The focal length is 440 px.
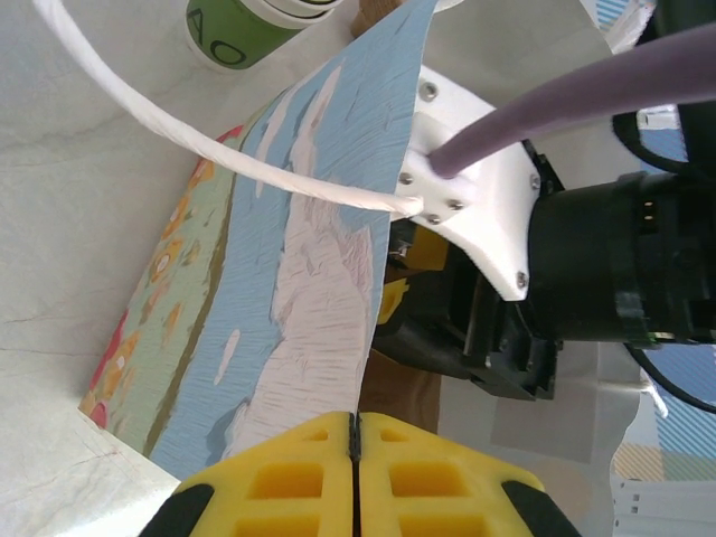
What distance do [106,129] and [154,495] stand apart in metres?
0.260

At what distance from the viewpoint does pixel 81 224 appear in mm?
294

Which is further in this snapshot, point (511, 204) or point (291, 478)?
point (511, 204)

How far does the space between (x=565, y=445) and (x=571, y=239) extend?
4.11 inches

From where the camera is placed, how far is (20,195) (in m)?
0.274

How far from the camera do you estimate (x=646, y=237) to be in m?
0.127

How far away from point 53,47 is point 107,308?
7.06 inches

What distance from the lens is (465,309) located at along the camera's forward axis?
16.0 centimetres

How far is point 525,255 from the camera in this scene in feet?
0.486

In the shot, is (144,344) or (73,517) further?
(73,517)

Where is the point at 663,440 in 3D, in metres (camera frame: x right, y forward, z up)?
(0.502, 0.699, -0.274)

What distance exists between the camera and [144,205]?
320 millimetres

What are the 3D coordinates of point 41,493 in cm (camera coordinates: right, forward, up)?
(-19.0, 26.6, -13.7)

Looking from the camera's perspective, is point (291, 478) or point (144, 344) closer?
point (291, 478)

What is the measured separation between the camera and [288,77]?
410 mm

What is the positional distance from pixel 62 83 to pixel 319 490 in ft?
1.104

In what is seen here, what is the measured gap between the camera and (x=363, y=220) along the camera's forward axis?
0.124 m

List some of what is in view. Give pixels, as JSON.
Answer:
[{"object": "paper bag", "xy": [303, 281]}]
